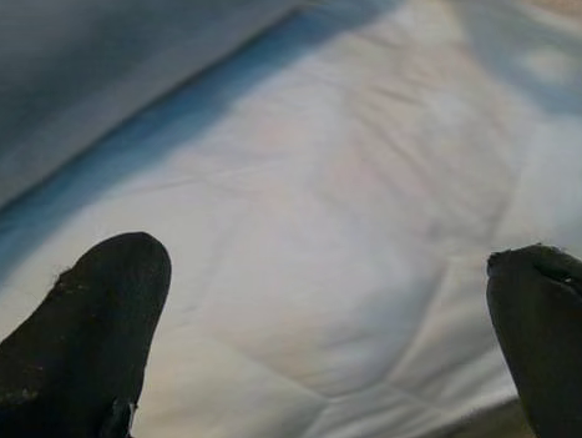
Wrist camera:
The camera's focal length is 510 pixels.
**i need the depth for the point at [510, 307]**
Depth: 93 mm.

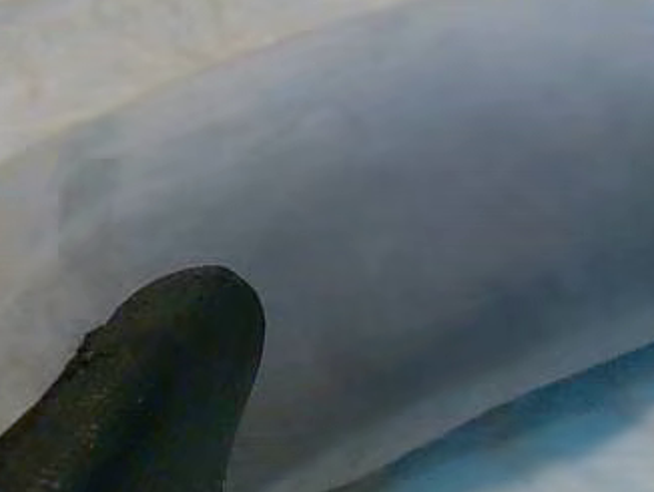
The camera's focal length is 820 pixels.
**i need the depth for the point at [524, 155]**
Depth: 273 mm.

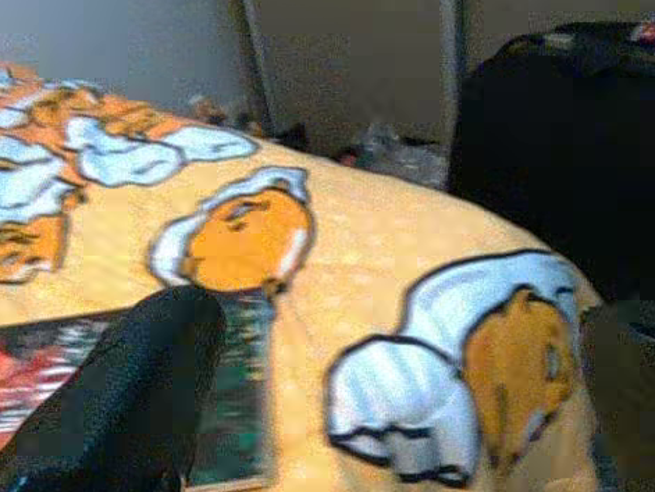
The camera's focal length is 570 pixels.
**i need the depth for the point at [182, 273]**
Depth: 446 mm.

